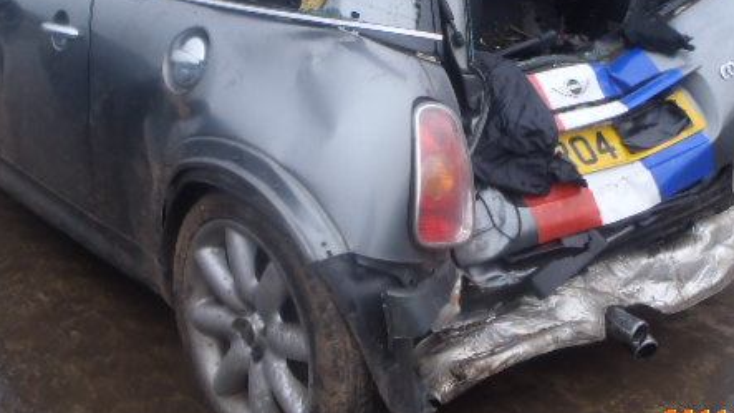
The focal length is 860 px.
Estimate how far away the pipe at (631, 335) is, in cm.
188.5
